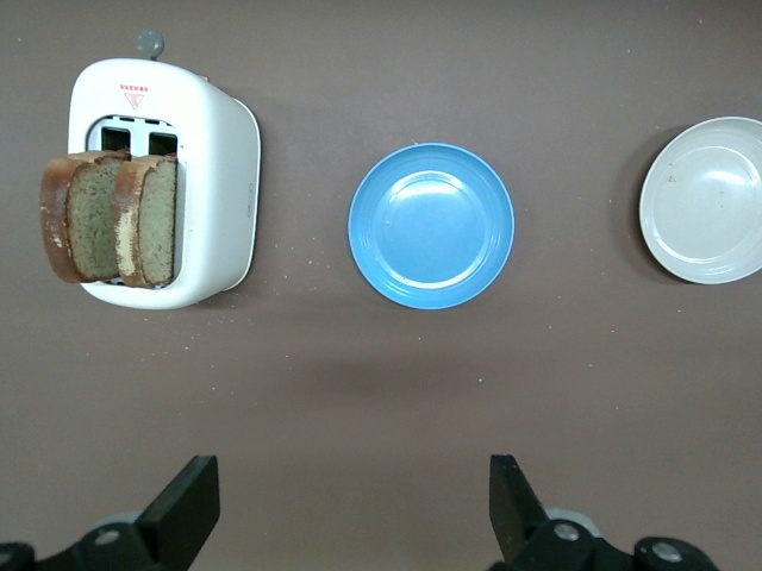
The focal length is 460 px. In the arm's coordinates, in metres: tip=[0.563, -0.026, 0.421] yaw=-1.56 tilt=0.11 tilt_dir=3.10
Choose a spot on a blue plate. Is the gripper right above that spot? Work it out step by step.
Blue plate: at (432, 211)
Spot straight below the gripper: (379, 273)
Gap right in the picture ≈ 0.067 m
Gap up in the picture ≈ 0.075 m
Picture right, in the arm's axes = (cos(yaw), sin(yaw)) = (cos(-1.56), sin(-1.56)) = (0.011, -1.000)
Picture up, in the arm's axes = (-sin(yaw), cos(yaw)) = (1.000, 0.011)
Move = gap right × picture right + gap up × picture up = 0.067 × (0.011, -1.000) + 0.075 × (1.000, 0.011) = (0.076, -0.066) m
Goal = tip + move = (0.563, -0.026) + (0.076, -0.066) = (0.639, -0.092) m
Length of the move = √(0.076² + (-0.066)²) = 0.101 m
Lined up (within 0.02 m)? 0.101 ≥ 0.02, so no
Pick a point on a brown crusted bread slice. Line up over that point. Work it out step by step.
Brown crusted bread slice: at (77, 181)
Spot straight below the gripper: (379, 273)
Gap right in the picture ≈ -0.221 m
Gap up in the picture ≈ 0.109 m
Picture right, in the arm's axes = (cos(yaw), sin(yaw)) = (cos(-1.56), sin(-1.56)) = (0.011, -1.000)
Picture up, in the arm's axes = (-sin(yaw), cos(yaw)) = (1.000, 0.011)
Move = gap right × picture right + gap up × picture up = -0.221 × (0.011, -1.000) + 0.109 × (1.000, 0.011) = (0.107, 0.222) m
Goal = tip + move = (0.563, -0.026) + (0.107, 0.222) = (0.670, 0.196) m
Length of the move = √(0.107² + 0.222²) = 0.246 m
Lined up before the move (within 0.02 m)? 0.246 ≥ 0.02, so no
